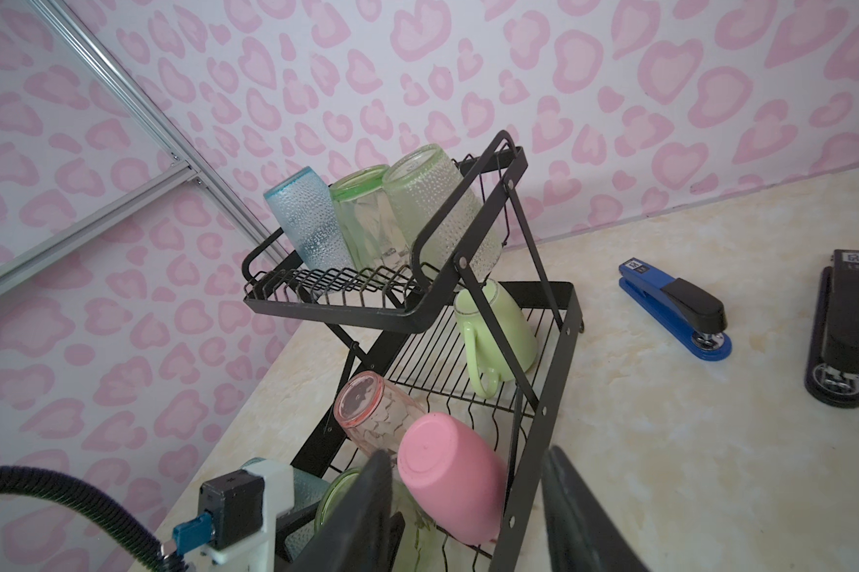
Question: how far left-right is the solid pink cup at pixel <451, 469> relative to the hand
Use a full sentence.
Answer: Laterally, the solid pink cup at pixel <451, 469> lies away from the gripper tips by 0.3 inches left.

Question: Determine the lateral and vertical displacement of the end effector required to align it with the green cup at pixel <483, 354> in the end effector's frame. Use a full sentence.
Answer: Aligning the claw with the green cup at pixel <483, 354> in the tool frame takes 1.1 inches right and 6.1 inches down.

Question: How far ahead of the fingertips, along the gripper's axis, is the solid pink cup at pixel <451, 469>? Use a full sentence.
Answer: Ignoring sideways offset, the solid pink cup at pixel <451, 469> is ahead of the fingertips along the tool axis by 4.1 inches.

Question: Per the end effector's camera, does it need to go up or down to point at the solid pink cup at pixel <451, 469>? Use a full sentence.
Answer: To point right at the solid pink cup at pixel <451, 469>, the image-frame shift for the gripper is down.

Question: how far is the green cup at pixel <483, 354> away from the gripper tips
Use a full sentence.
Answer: From the end effector fingertips to the green cup at pixel <483, 354> it is 11.3 inches.

